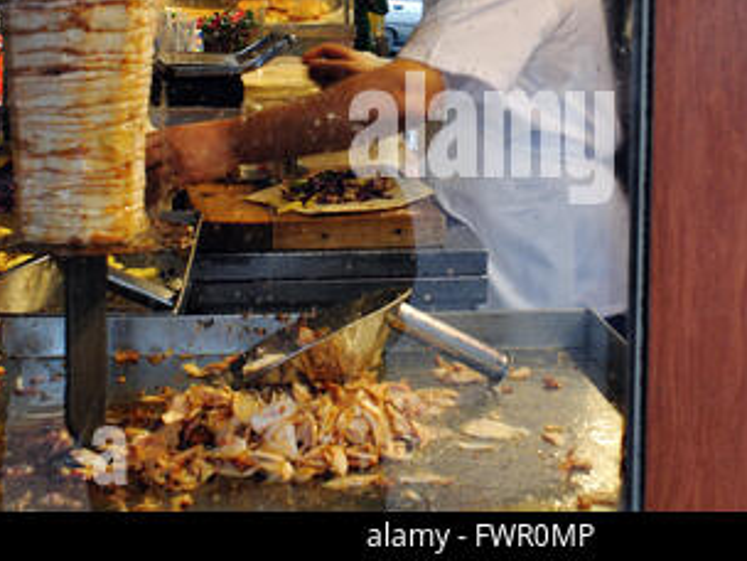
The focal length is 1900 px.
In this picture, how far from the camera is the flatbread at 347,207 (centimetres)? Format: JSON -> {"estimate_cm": 292.9}
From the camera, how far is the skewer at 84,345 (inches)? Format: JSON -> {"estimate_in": 103.9}
